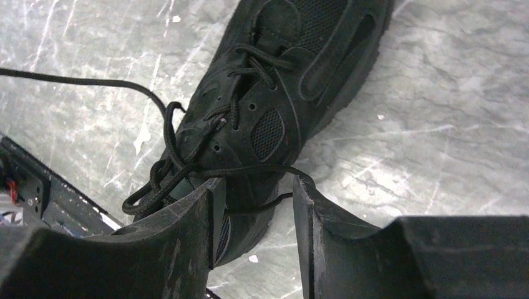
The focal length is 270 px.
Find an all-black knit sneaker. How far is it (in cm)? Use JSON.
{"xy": [294, 58], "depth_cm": 14.4}
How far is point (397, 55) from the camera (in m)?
0.189
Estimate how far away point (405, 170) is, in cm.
20.2
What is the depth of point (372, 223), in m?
0.220
